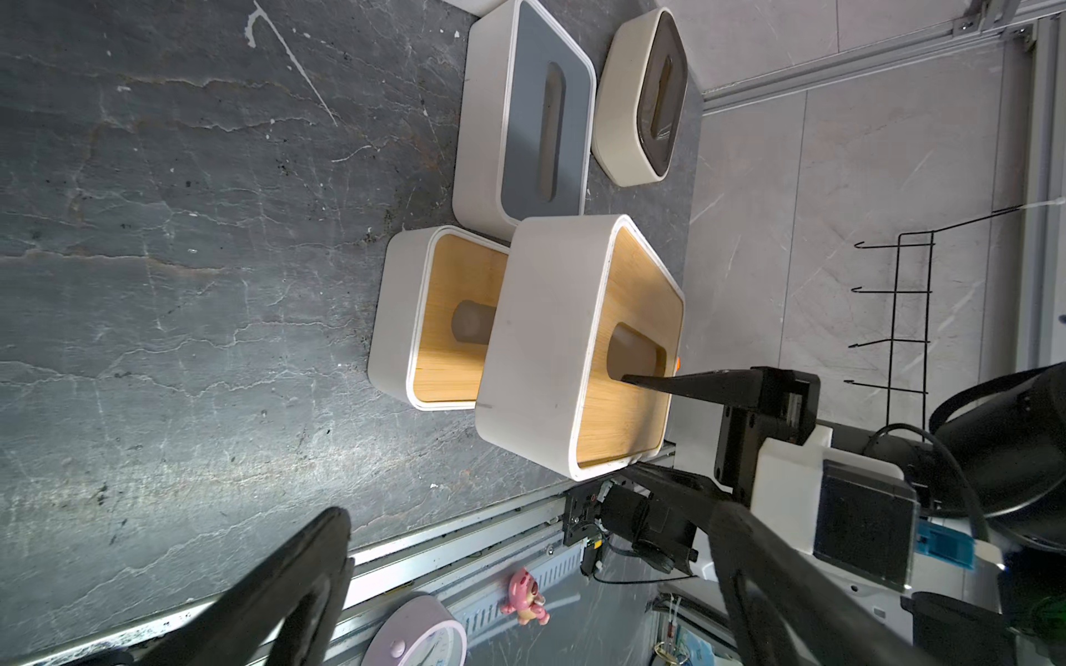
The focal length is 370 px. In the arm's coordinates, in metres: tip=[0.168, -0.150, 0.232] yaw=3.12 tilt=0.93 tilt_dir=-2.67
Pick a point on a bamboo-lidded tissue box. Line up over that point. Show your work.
Bamboo-lidded tissue box: pixel (590, 311)
Going straight down, the gripper lands at: (269, 385)
Offset right in the image ≈ 0.072 m
Offset up in the image ≈ 0.049 m
Image right, in the arm's axes = (cos(yaw), sin(yaw)) = (cos(3.12), sin(3.12)) = (-1.000, 0.022)
Image up, in the arm's axes = (-sin(yaw), cos(yaw)) = (-0.022, -1.000)
Move = offset right × image right + offset up × image up = 0.072 × (-1.000, 0.022) + 0.049 × (-0.022, -1.000) = (-0.073, -0.047) m
Target = tip + move = (0.168, -0.150) + (-0.073, -0.047) = (0.095, -0.197) m
Length of the move = √((-0.073)² + (-0.047)²) = 0.087 m
Lined up already (within 0.02 m)? 0.087 ≥ 0.02, so no
